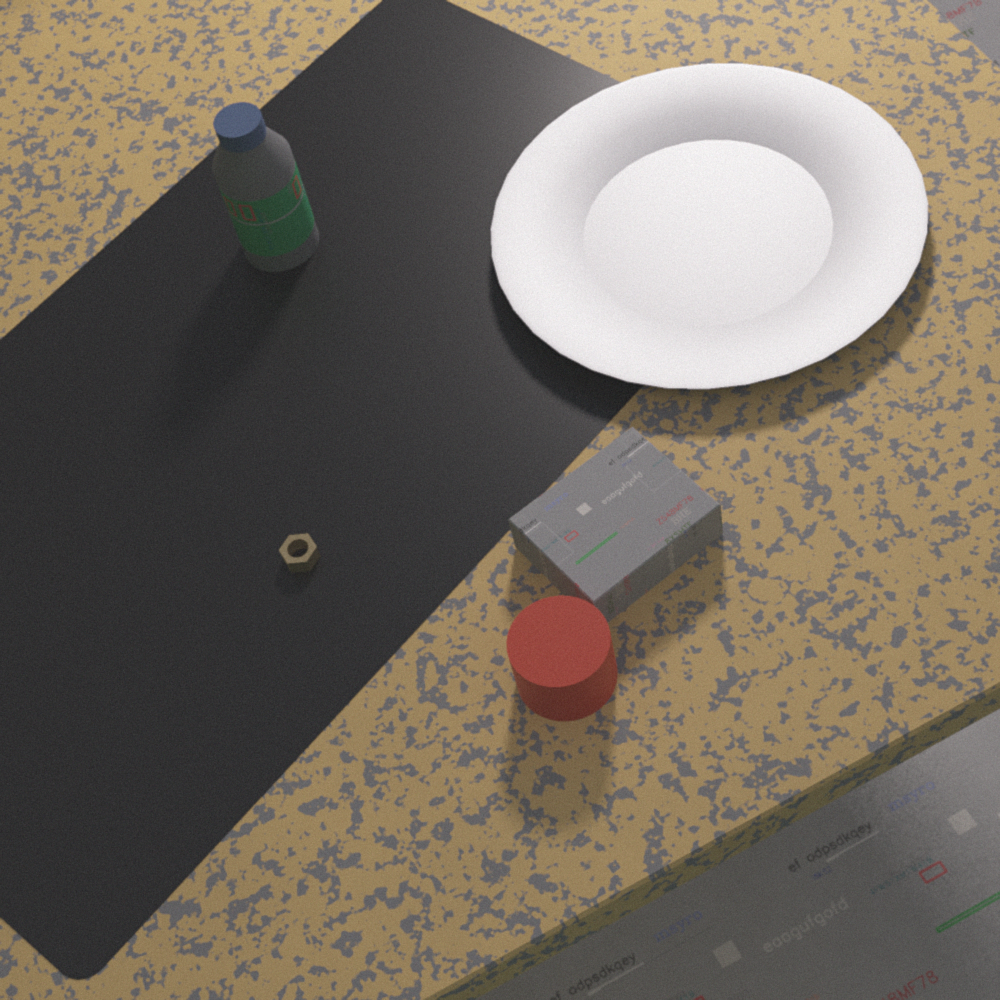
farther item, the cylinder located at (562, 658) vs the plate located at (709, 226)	The plate.
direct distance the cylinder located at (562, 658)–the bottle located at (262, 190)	371 millimeters.
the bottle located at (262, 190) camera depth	1147 millimeters.
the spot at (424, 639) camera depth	1035 millimeters.
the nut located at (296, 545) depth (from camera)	1077 millimeters.
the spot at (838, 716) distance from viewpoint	971 millimeters.
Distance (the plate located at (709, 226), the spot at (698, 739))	355 millimeters.
